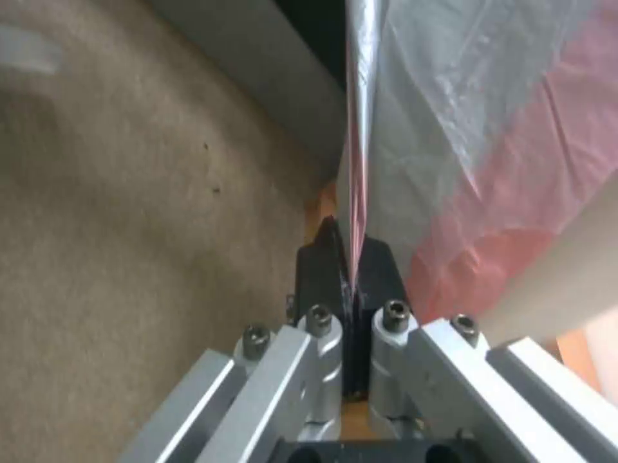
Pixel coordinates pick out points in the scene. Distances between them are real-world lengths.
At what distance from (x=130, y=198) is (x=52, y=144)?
11.1 centimetres

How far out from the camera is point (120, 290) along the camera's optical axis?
450mm

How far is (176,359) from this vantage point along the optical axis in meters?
0.480

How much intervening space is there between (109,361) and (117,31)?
434mm

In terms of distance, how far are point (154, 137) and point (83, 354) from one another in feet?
0.966

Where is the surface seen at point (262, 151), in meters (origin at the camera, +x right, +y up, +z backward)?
(-0.113, 0.142, -0.752)

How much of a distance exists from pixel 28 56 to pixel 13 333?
0.301 m

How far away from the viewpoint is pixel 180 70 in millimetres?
638

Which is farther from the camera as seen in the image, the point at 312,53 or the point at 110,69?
the point at 312,53

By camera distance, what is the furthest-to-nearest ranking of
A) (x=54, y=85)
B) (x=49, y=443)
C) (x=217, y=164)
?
(x=217, y=164) > (x=54, y=85) > (x=49, y=443)

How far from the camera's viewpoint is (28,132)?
16.57 inches

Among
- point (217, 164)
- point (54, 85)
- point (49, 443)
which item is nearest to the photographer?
point (49, 443)

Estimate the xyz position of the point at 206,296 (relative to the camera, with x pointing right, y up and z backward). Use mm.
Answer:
(-184, -89, -552)

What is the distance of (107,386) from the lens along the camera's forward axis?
405mm

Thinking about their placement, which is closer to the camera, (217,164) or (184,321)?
(184,321)

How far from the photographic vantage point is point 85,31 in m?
0.517

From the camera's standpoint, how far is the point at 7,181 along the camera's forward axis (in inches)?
15.38

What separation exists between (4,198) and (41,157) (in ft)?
0.200

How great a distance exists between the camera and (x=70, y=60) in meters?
0.487

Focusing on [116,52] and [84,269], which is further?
[116,52]

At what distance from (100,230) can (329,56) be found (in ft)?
1.622

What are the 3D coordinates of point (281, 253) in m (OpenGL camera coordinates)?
(-0.064, -0.039, -0.713)

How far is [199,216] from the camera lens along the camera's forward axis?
1.929 feet
